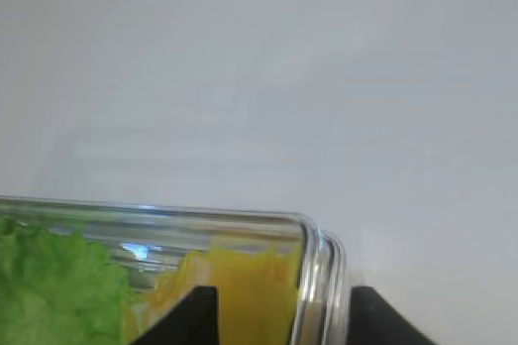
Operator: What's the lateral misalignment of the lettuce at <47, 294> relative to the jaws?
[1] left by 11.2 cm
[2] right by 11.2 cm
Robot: 1
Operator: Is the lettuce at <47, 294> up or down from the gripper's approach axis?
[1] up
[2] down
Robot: 2
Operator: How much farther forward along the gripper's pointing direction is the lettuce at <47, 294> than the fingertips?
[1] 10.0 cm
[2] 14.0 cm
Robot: 1
